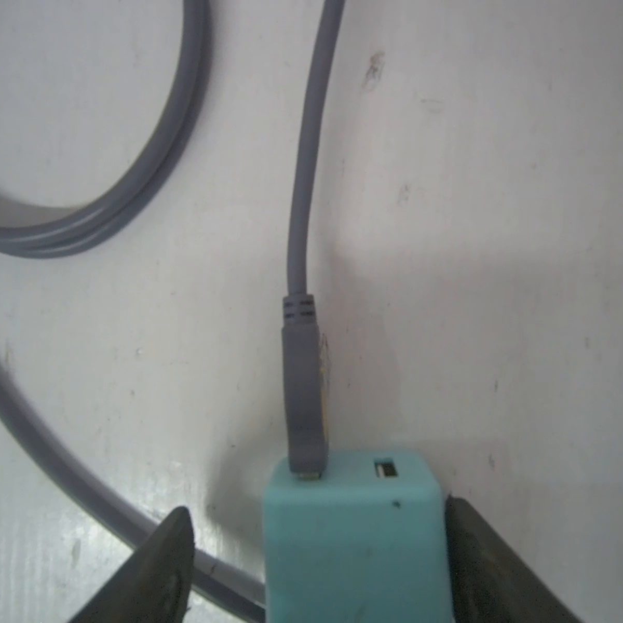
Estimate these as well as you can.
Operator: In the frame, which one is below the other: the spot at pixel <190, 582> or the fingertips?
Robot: the spot at pixel <190, 582>
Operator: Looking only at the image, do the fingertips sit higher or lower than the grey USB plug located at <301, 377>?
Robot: lower
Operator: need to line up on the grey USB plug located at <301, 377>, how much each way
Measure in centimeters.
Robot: 0.2 cm left / 4.2 cm up
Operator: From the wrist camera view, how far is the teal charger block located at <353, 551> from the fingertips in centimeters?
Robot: approx. 2.3 cm
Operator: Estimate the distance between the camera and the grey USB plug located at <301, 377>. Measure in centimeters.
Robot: approx. 8.0 cm
